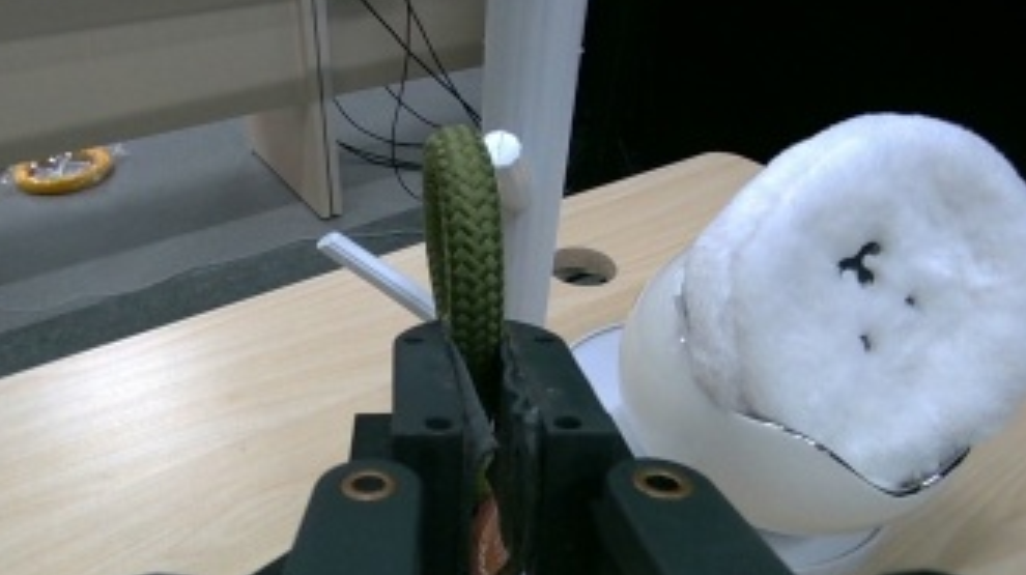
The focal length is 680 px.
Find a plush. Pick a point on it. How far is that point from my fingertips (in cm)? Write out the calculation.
Where the fingertips would meet: at (477, 374), depth ≈ 11.4 cm
Plush: at (878, 331), depth ≈ 24.6 cm
Ahead = object depth − fingertip depth = 24.6 − 11.4 = 13.2 cm
Right of the fingertips ≈ 15.9 cm
Down from the fingertips ≈ -0.7 cm
Distance = √(ahead² + right² + down²) = √(13.2² + 15.9² + (-0.7)²) = 20.7 cm
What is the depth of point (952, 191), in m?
0.248
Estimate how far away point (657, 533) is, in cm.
6.4
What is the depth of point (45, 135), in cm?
135.3
